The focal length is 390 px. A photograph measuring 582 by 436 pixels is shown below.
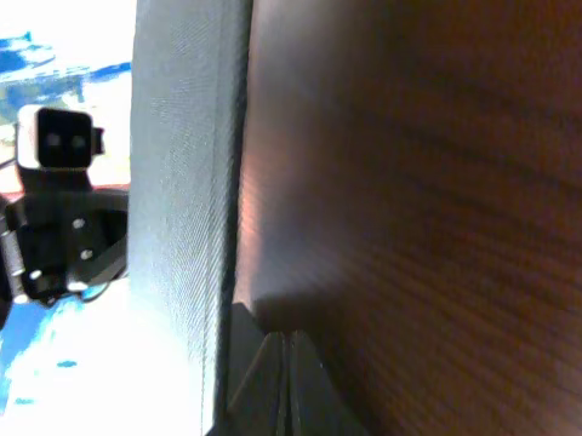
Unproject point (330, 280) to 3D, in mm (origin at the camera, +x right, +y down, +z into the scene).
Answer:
(17, 28, 176)

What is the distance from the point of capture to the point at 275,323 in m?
0.245

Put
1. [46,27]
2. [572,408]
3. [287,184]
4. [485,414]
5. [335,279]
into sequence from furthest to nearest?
[46,27]
[287,184]
[335,279]
[485,414]
[572,408]

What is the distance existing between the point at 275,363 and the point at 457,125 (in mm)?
76

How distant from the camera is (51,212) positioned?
0.245 metres

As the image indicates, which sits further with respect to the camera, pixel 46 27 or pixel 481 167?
pixel 46 27

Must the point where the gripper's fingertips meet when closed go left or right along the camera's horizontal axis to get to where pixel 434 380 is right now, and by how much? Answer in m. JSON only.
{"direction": "right", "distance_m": 0.047}

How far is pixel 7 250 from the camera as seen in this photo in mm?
242

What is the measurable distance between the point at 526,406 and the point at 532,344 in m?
0.016

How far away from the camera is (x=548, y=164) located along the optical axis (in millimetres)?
84

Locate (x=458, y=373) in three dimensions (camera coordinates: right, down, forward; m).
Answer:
(0.048, 0.045, 0.114)

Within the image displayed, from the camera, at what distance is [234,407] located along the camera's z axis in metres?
0.063

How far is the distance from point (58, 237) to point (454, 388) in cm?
23.9

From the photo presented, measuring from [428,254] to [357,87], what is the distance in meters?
0.064

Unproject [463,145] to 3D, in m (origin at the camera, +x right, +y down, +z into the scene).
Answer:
(0.045, -0.019, 0.103)

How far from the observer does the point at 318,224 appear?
0.179 m

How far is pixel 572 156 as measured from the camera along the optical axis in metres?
0.079

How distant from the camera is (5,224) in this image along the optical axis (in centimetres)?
23.9

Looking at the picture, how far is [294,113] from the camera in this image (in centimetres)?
18.7

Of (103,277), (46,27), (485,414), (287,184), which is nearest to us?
(485,414)

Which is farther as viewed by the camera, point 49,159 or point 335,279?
point 49,159

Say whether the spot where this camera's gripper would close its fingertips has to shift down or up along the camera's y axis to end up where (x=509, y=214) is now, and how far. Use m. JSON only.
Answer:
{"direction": "up", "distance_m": 0.035}

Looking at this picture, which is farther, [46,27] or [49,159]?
[46,27]

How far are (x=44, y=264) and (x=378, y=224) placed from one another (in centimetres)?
22.2

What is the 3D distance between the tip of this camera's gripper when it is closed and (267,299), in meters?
0.160

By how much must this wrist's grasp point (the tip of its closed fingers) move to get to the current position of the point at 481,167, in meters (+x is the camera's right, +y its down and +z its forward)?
(0.050, -0.047, 0.004)

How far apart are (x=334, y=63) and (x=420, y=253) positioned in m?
0.080
